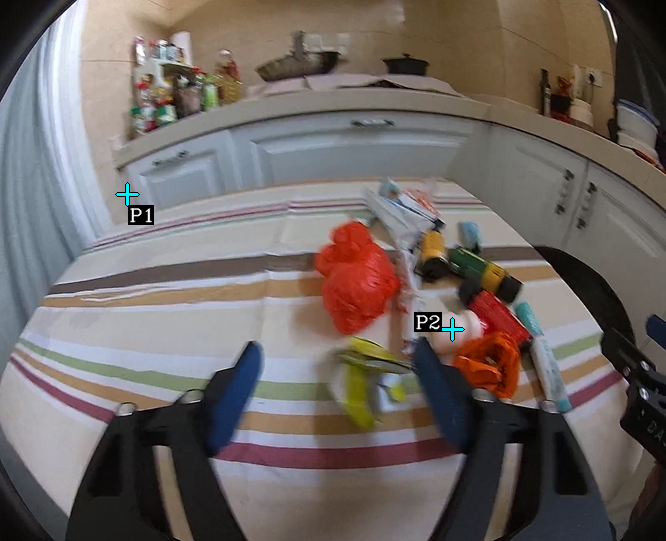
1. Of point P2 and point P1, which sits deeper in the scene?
point P1
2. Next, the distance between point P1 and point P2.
37.2 inches
